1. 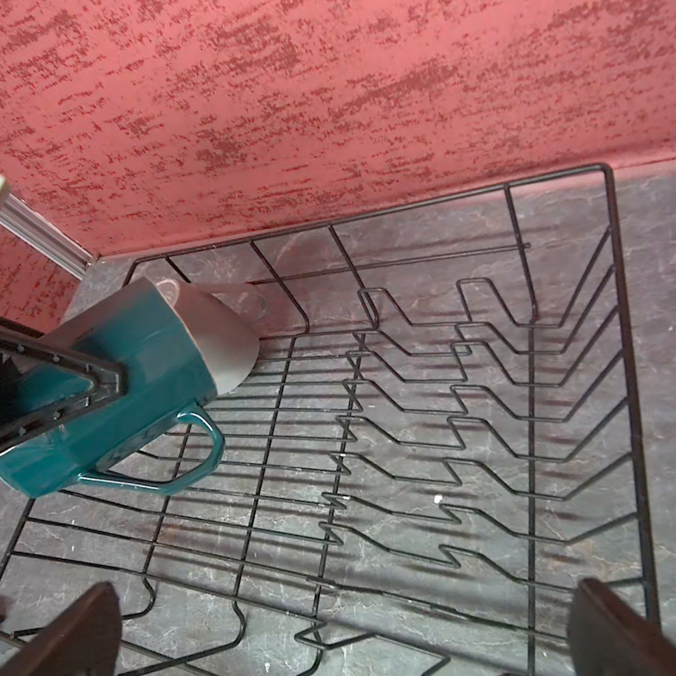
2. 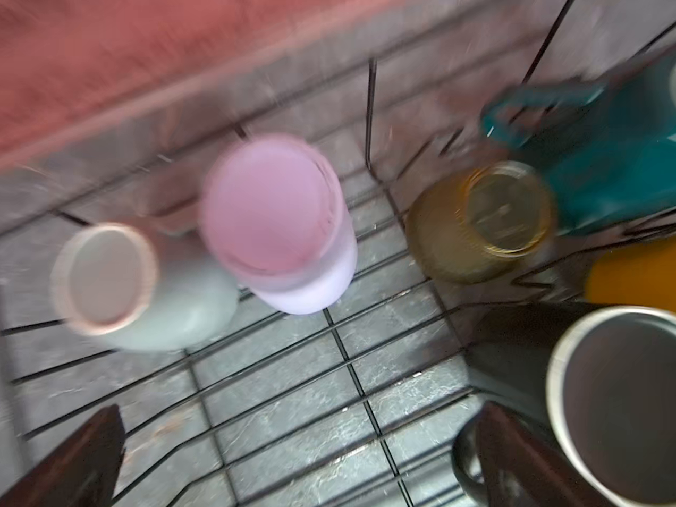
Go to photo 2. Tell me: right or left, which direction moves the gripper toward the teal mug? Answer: right
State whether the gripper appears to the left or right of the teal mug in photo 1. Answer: right
